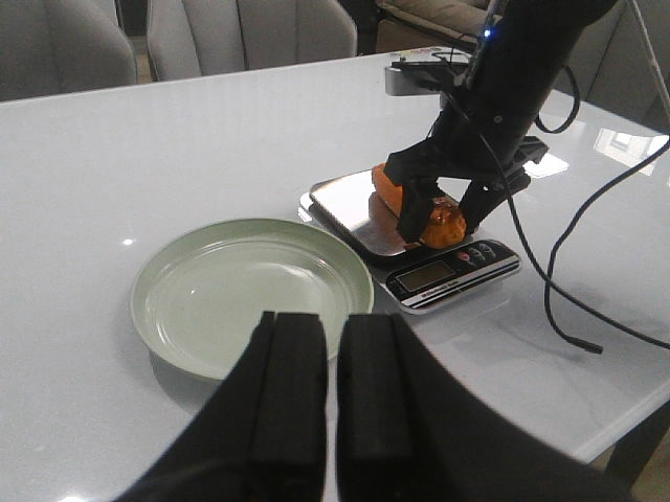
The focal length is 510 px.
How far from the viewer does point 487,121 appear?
0.391 metres

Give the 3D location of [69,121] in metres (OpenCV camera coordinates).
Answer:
(-0.372, -0.148, 0.723)

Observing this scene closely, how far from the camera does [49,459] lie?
0.329 metres

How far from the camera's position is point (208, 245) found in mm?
489

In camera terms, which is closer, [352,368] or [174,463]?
[174,463]

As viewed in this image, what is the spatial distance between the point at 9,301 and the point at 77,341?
84 mm

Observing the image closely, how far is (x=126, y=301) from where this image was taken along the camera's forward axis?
0.443 m

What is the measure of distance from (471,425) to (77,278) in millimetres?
465

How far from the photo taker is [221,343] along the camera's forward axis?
0.401m

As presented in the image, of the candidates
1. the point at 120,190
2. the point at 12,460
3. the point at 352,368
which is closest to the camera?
the point at 352,368

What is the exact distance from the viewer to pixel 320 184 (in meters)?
0.552

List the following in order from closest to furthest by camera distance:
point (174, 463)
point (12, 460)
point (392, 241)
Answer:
1. point (174, 463)
2. point (12, 460)
3. point (392, 241)

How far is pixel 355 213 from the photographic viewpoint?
1.673 ft

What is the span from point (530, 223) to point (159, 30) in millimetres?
827

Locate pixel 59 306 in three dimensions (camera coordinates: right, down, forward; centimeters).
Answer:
(-23.2, 6.6, 43.3)

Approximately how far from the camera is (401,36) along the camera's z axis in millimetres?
1904

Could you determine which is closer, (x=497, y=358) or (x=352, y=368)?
(x=352, y=368)

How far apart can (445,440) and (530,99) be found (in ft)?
1.160

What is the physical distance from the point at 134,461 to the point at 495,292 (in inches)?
13.16

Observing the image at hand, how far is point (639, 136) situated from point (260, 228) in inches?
25.63

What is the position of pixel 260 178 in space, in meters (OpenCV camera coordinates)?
(-0.093, -0.061, 0.632)

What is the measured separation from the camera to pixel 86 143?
2.216ft

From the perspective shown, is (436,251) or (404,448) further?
(436,251)
